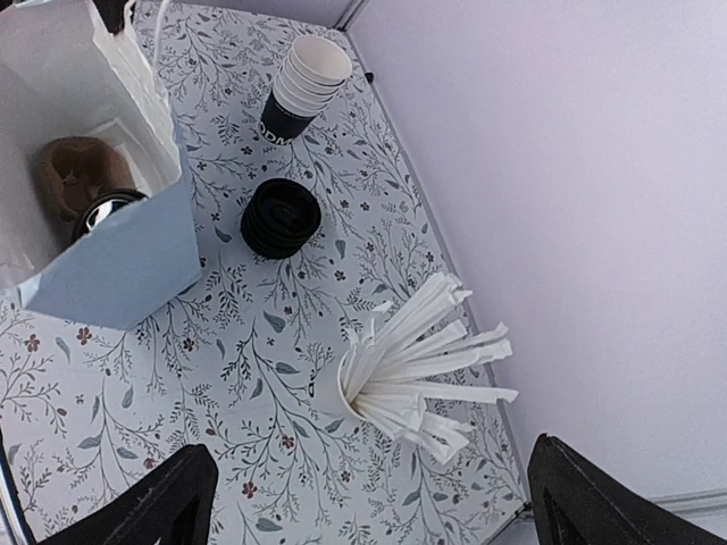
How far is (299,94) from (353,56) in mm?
437

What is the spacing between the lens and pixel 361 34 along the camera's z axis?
32.39 inches

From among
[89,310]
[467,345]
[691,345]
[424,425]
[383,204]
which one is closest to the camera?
[89,310]

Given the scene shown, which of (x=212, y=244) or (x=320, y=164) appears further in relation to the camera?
(x=320, y=164)

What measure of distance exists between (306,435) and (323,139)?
0.47 m

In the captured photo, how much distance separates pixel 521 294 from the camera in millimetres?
615

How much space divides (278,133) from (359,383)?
0.38 m

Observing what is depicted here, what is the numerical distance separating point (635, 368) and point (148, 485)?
0.61m

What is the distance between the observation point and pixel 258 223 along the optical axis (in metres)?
0.44

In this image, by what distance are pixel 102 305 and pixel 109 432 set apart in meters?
0.17

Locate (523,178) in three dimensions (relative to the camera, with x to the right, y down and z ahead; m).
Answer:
(0.256, -0.148, 0.583)

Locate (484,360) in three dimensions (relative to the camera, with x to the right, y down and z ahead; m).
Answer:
(0.110, 0.084, 0.341)

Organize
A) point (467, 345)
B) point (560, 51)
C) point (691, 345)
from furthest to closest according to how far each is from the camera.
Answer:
point (560, 51) > point (691, 345) > point (467, 345)

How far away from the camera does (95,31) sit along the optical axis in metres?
0.22

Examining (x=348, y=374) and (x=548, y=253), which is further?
(x=548, y=253)

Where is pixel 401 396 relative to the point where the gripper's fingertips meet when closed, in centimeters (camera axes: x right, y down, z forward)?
(2.9, 5.4, 22.0)

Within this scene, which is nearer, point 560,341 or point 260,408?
point 260,408

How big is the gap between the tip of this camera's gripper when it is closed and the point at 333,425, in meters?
0.40

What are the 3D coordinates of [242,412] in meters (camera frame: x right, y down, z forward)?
(-0.141, 0.164, 0.410)

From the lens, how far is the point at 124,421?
333 millimetres

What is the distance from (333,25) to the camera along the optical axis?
0.85 meters

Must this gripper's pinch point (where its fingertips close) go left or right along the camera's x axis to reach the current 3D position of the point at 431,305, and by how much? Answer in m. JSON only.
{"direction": "right", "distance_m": 0.059}

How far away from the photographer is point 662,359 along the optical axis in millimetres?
432

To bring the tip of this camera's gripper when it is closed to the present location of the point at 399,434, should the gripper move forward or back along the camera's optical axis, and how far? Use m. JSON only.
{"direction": "forward", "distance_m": 0.190}

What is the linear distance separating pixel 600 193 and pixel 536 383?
13.11 inches

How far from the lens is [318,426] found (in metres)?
0.45

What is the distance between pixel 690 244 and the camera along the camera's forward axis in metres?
0.39
